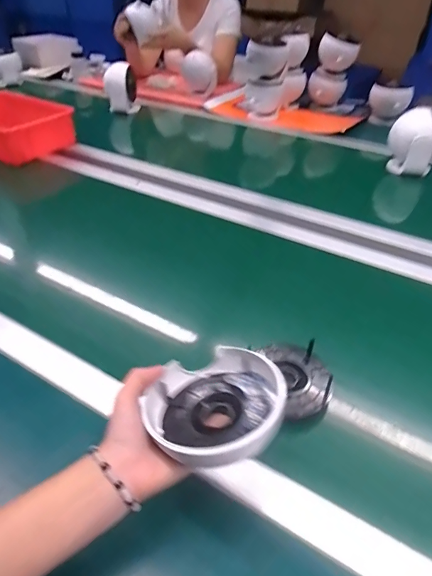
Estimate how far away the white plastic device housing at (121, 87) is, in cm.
128.4
